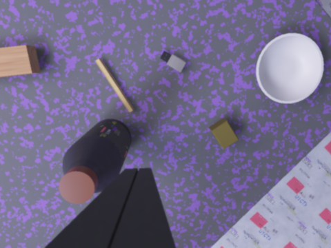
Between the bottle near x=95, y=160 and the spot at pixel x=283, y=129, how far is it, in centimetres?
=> 28.5 cm
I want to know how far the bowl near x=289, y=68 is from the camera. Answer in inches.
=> 15.1 in
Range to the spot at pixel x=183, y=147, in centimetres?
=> 40.8 cm
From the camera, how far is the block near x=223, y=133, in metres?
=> 0.379 m
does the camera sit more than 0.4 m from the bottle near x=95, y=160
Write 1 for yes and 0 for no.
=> 0
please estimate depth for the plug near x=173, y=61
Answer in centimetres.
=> 37.5 cm
